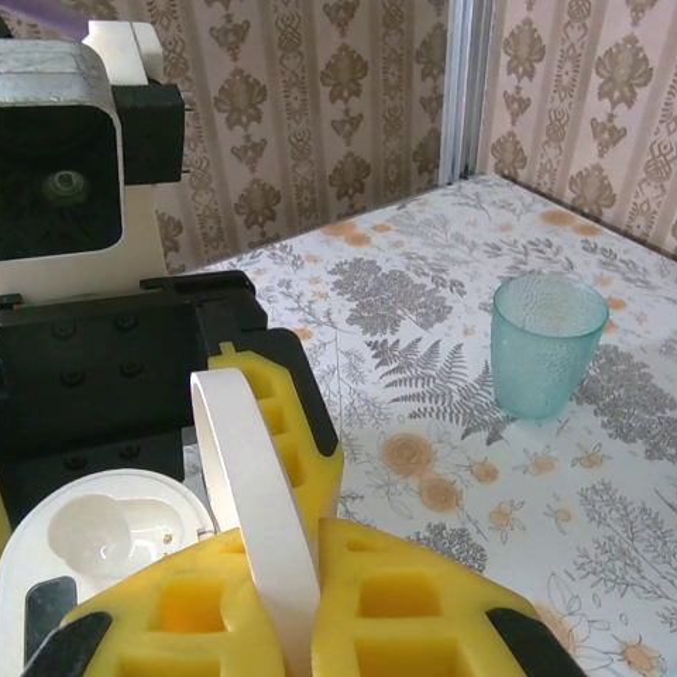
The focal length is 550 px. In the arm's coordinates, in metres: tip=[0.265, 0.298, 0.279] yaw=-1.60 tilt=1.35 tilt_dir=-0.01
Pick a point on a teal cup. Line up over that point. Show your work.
Teal cup: pixel (550, 318)
Where the gripper would land: (297, 547)
Gap right in the picture ≈ 0.180 m
Gap up in the picture ≈ 0.280 m
Picture right, in the arm's axes = (cos(yaw), sin(yaw)) = (cos(-1.60), sin(-1.60)) = (-0.029, -1.000)
Picture up, in the arm's axes = (-sin(yaw), cos(yaw)) = (1.000, -0.029)
Move = gap right × picture right + gap up × picture up = 0.180 × (-0.029, -1.000) + 0.280 × (1.000, -0.029) = (0.275, -0.188) m
Target = tip + move = (0.265, 0.298) + (0.275, -0.188) = (0.540, 0.110) m
Distance to move = √(0.275² + (-0.188)²) = 0.333 m
Lined up already (within 0.02 m)? 0.333 ≥ 0.02, so no
